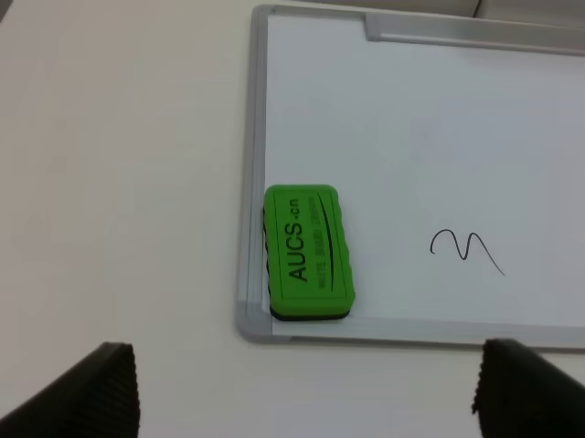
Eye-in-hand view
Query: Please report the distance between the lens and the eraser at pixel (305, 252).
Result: 15.8 inches.
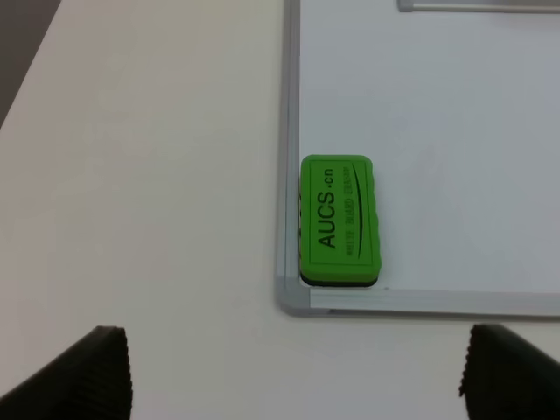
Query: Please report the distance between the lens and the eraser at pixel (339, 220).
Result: 15.6 inches.
